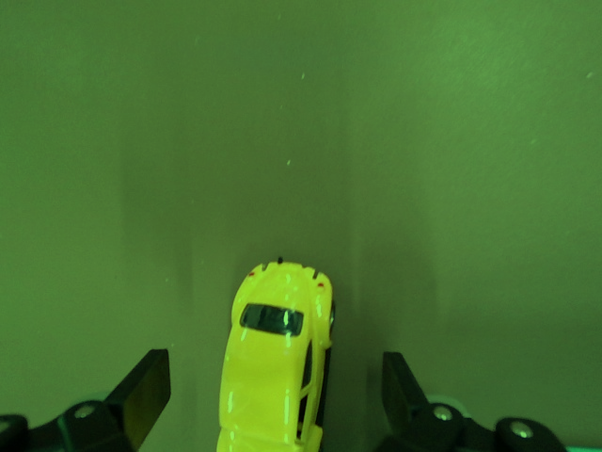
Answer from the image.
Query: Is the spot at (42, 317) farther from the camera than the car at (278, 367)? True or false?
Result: True
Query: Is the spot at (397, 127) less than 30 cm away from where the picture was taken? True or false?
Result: True
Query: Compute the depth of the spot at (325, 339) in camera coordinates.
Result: 15.7 cm
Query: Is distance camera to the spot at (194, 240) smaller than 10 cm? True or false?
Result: False
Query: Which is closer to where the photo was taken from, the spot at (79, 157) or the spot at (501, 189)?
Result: The spot at (501, 189)
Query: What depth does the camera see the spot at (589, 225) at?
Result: 15.0 cm
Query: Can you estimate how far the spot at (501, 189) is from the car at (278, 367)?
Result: 12.0 cm
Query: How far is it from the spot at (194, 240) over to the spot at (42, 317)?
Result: 11.0 cm
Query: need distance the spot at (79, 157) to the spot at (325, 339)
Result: 17.2 cm
